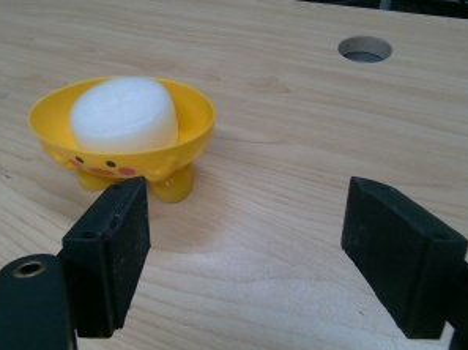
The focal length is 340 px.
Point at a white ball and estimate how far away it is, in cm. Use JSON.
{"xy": [122, 114], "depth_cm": 20.0}
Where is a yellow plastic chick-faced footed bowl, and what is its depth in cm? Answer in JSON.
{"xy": [161, 164], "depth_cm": 19.9}
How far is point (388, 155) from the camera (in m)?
0.24
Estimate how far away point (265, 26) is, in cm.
38.2
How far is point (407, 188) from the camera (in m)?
0.23
